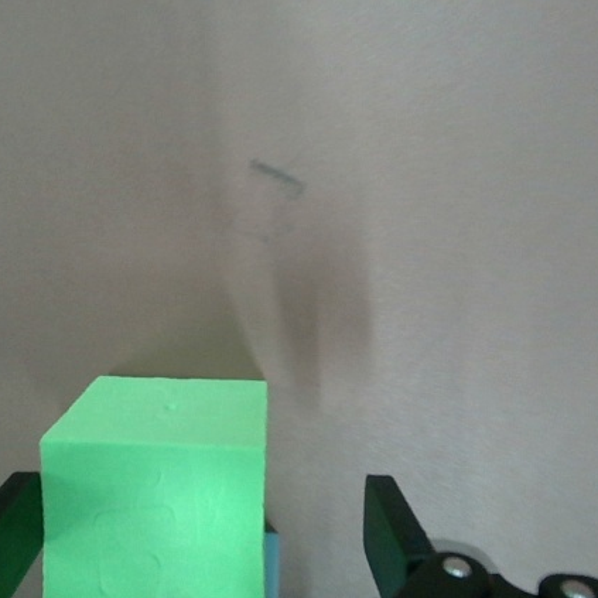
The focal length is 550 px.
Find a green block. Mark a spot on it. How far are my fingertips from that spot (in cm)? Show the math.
Where the fingertips would meet: at (203, 505), depth ≈ 16.4 cm
Green block: at (153, 462), depth ≈ 13.9 cm
Ahead = object depth - fingertip depth = 13.9 - 16.4 = -2.5 cm
Right of the fingertips ≈ -1.1 cm
Down from the fingertips ≈ -2.1 cm
Total distance = √(ahead² + right² + down²) = √((-2.5)² + (-1.1)² + (-2.1)²) = 3.4 cm
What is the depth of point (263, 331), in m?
0.193
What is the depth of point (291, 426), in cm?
19.8
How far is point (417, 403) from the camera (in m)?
0.192
